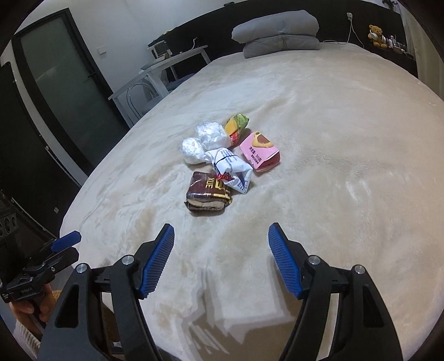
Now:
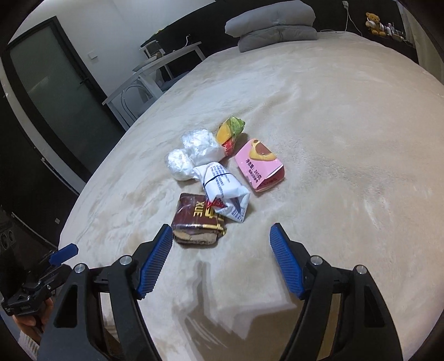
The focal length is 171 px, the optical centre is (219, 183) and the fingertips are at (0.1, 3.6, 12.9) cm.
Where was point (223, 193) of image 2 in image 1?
[232, 167]
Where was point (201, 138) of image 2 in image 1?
[213, 128]
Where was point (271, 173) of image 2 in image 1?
[269, 157]
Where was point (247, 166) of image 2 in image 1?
[250, 152]
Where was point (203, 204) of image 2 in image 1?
[213, 179]
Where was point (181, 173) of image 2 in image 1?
[193, 157]
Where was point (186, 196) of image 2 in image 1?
[198, 174]
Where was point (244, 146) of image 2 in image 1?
[248, 137]
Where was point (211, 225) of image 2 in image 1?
[220, 195]
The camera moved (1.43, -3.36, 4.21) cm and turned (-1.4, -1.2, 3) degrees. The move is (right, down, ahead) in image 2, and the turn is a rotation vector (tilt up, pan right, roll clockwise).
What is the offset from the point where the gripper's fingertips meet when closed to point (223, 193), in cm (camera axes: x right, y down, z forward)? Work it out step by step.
In image 1: (232, 167)
Lens distortion: small
Corrected for the turn = (232, 167) rotated by (1.4, 1.2, -3) degrees = (235, 162)
Parallax in y = 162 - 193 = -31 px
Pixels from centre = 162 - 183 = -21 px
Depth = (focal length * move down - pixels from centre * move ahead) / parallax = (171 * (-3.36) - (-21) * 4.21) / (-31) = (-574.56 - (-88.41)) / (-31) = -486.15 / (-31) = 15.7 cm
Right of the camera = (x - centre x) * depth / focal length = (223 - 219) * 15.7 / 171 = 0.4 cm
Down from the camera = (y - centre y) * depth / focal length = (193 - 183) * 15.7 / 171 = 0.9 cm
Offset = (right, down, depth) - fingertips = (0.4, 0.9, 15.7) - (0.1, 3.6, 12.9) = (0.3, -2.7, 2.8) cm
Between the fingers? no
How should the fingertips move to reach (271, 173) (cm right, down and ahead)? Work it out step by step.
In image 1: (269, 157)
Lens distortion: too large to triangulate
Depth by eye ≈ 17.4 cm
Right of the camera = (x - centre x) * depth / focal length = (271 - 219) * 17.4 / 171 = 5.3 cm
Down from the camera = (y - centre y) * depth / focal length = (173 - 183) * 17.4 / 171 = -1.0 cm
Offset = (right, down, depth) - fingertips = (5.3, -1.0, 17.4) - (0.1, 3.6, 12.9) = (5.2, -4.6, 4.5) cm
Between the fingers? no
